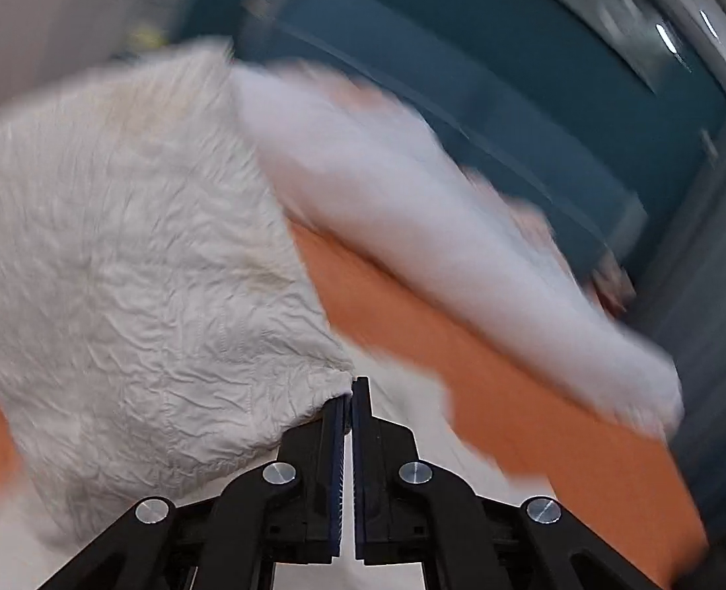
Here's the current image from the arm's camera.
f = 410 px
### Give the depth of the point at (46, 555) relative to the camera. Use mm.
166 millimeters

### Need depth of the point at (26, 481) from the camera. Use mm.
192 millimeters

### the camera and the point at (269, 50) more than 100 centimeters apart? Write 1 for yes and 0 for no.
1

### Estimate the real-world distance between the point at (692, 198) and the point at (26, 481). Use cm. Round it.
264 centimeters

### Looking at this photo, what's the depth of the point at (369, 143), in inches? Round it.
33 inches

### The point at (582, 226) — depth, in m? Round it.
1.72 meters

